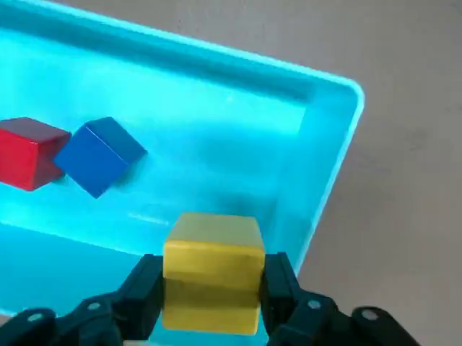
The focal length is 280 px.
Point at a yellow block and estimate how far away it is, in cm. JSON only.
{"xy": [214, 278], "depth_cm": 12.6}
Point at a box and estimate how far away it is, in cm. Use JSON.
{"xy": [333, 171], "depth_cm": 18.1}
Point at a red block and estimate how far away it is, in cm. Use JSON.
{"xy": [28, 153], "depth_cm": 23.6}
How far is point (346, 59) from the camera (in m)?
0.252
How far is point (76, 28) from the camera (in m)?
0.207
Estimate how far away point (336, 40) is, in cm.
24.8
